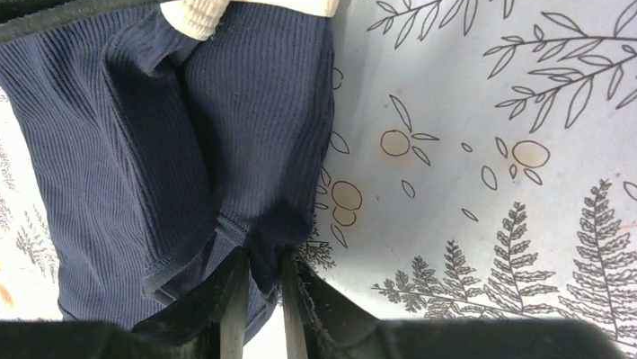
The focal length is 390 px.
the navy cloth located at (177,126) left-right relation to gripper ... left
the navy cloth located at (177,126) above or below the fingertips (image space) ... above
